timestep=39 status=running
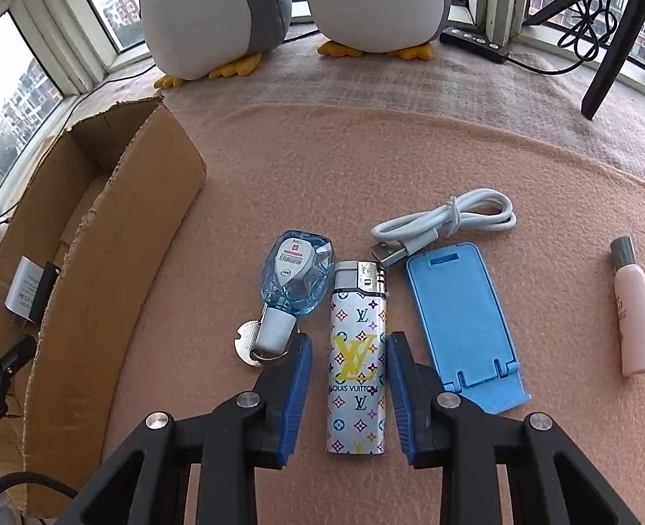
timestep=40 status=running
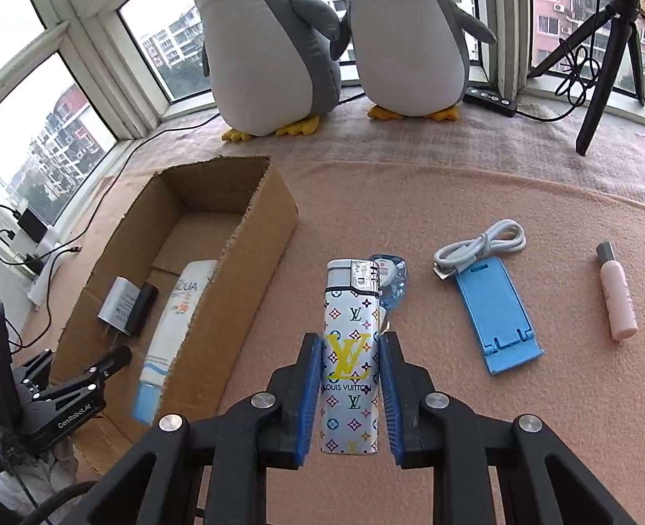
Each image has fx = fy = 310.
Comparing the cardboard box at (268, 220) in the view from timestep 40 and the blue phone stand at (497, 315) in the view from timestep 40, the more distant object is the cardboard box.
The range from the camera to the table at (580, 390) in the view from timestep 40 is 5.0 inches.
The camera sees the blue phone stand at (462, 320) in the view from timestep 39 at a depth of 4.6 inches.
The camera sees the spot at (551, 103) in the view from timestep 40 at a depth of 10.5 inches.
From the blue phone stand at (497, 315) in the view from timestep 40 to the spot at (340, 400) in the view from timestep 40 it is 4.8 inches.
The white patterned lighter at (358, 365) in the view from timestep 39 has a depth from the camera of 4.4 inches.
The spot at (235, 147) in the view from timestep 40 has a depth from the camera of 15.5 inches.
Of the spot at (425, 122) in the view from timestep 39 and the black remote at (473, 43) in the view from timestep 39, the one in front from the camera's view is the spot at (425, 122) in the view from timestep 39.
